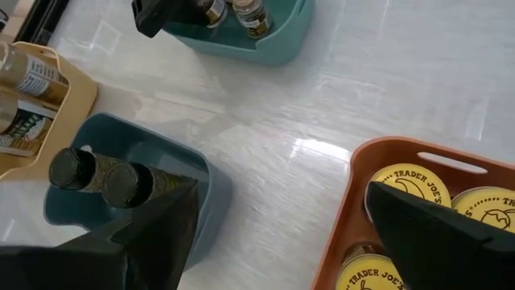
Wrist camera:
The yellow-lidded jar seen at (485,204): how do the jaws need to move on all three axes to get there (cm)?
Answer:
I'd say 12.4 cm to the right, 3.1 cm down and 3.7 cm forward.
